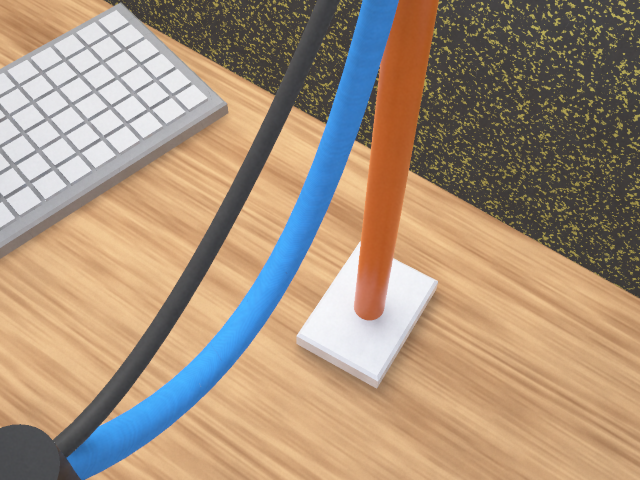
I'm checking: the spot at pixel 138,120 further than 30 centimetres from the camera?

yes

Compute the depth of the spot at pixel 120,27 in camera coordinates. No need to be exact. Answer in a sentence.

The spot at pixel 120,27 appears at a camera distance of 64 centimetres.

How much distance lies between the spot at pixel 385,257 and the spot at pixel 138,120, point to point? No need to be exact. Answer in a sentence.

Measured point to point, the spot at pixel 385,257 and the spot at pixel 138,120 are 23 centimetres apart.

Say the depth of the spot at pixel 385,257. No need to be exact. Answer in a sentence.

In camera coordinates, the spot at pixel 385,257 has a depth of 46 centimetres.

